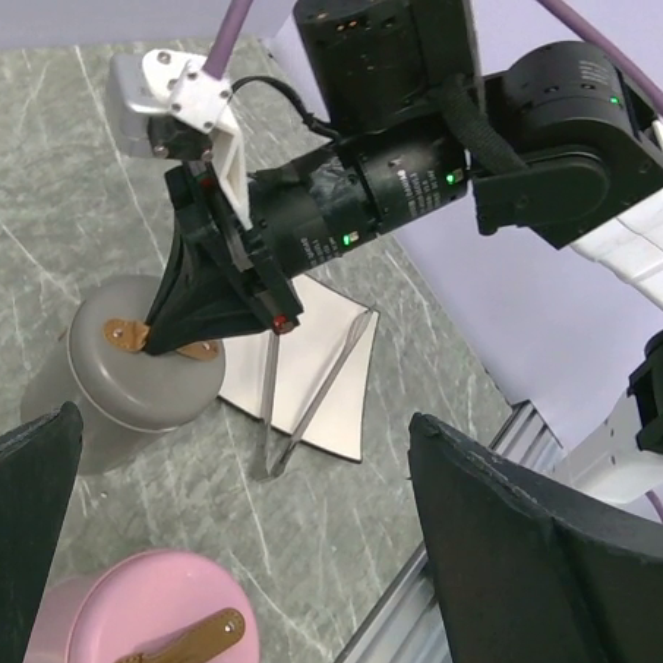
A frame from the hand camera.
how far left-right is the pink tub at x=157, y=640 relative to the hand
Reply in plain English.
5 cm left to line up with the pink tub at x=157, y=640.
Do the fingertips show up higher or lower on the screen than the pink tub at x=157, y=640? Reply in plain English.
In the photo, the fingertips appear higher than the pink tub at x=157, y=640.
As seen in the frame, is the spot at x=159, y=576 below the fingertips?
Yes.
